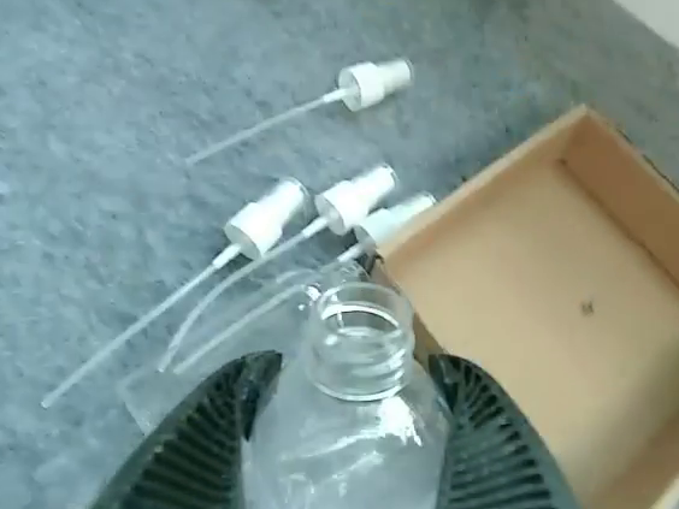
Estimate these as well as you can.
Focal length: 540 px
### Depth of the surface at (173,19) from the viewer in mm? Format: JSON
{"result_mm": 318}

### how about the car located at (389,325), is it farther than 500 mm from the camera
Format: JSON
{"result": null}

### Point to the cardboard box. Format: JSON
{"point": [573, 300]}

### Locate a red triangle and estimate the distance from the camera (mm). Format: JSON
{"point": null, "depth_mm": null}

